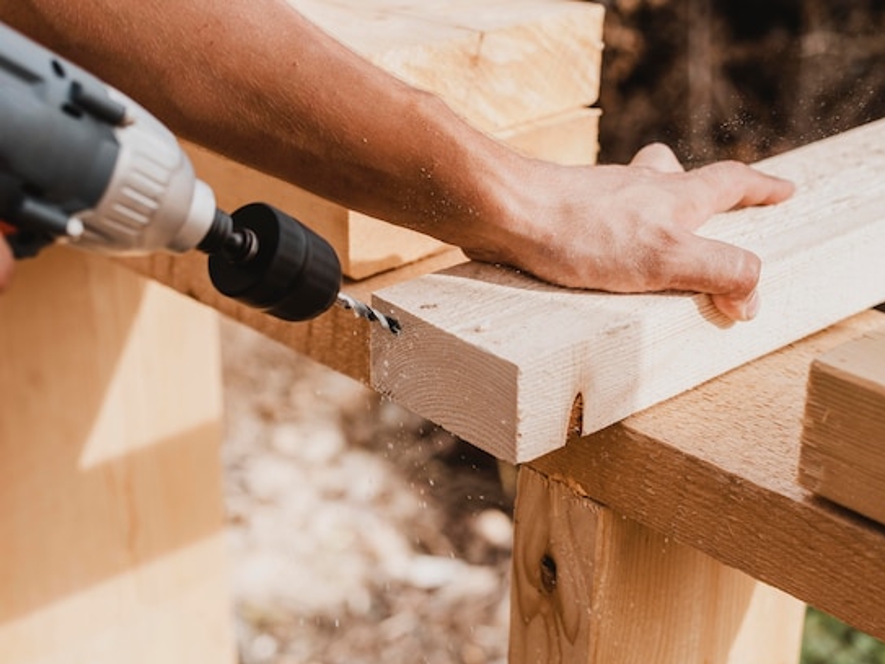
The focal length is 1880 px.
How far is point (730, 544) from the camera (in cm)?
92.5
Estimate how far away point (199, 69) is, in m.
0.968
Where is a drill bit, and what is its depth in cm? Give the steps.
Location: (367, 312)
Endpoints: (336, 296), (400, 330)
Size in pixels = √((400 − 336)² + (330 − 296)²) = 72 px
Real size ≈ 3.8 cm
Depth = focal length × real size / size in pixels = 1880 × 3.8 / 72 = 99.2 cm
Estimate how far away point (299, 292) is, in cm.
97.0
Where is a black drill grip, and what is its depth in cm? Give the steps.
Location: (279, 266)
Endpoints: (212, 253), (336, 296)
Size in pixels = √((336 − 212)² + (296 − 253)²) = 131 px
Real size ≈ 6.7 cm
Depth = focal length × real size / size in pixels = 1880 × 6.7 / 131 = 96.2 cm
